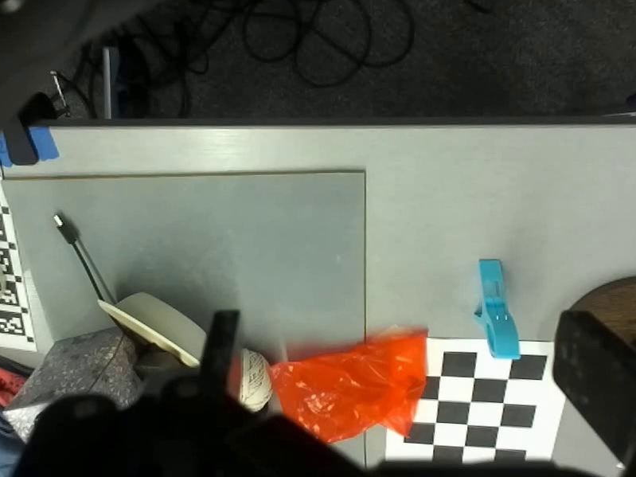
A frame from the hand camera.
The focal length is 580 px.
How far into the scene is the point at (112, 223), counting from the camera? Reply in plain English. The depth of the point at (112, 223) is 0.682 m.
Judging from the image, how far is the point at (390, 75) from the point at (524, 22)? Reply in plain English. As the crow flies, the point at (390, 75) to the point at (524, 22) is 0.292 m.
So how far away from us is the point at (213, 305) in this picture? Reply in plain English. The photo places the point at (213, 305) at a depth of 0.723 m.
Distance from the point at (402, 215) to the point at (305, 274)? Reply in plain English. The actual distance between the point at (305, 274) and the point at (402, 215) is close to 0.135 m.
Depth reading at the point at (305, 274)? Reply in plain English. Relative to the camera, the point at (305, 274) sits at a depth of 0.691 m.
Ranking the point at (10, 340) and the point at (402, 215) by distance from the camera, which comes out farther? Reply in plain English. Of the point at (10, 340) and the point at (402, 215), the one sitting further away is the point at (10, 340).
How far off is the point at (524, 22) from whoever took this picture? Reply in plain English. The point at (524, 22) sits 1.275 m from the camera.
